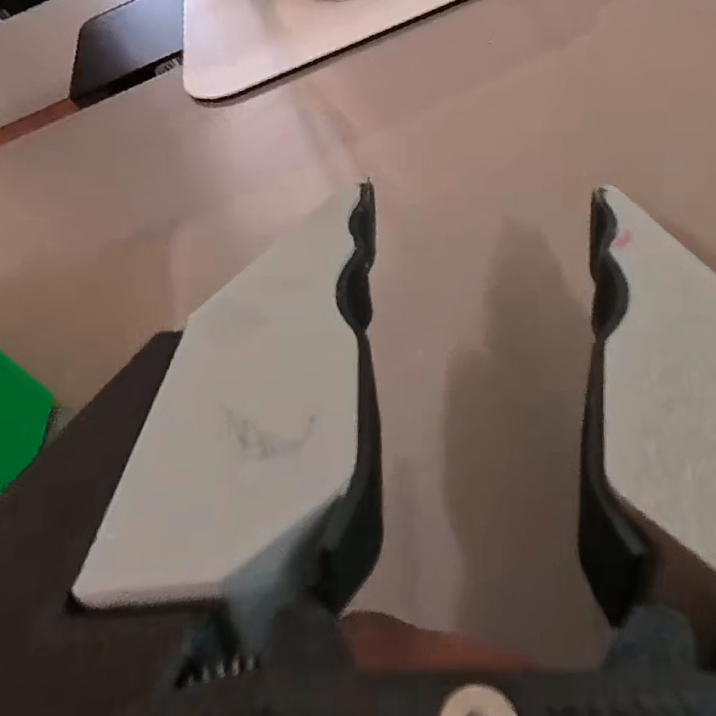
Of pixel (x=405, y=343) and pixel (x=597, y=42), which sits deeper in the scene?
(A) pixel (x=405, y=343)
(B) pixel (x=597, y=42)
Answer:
(B)
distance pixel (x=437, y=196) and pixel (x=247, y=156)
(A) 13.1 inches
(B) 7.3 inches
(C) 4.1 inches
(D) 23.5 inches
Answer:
(C)
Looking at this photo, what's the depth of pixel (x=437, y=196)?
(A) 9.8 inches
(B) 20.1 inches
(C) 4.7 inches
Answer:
(A)
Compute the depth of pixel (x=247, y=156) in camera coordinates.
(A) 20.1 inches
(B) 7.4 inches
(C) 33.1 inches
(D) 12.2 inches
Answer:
(D)
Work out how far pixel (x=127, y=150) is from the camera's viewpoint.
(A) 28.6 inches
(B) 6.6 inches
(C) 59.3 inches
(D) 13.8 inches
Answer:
(D)
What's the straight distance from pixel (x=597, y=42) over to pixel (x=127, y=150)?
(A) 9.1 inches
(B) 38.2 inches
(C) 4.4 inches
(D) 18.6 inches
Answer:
(A)
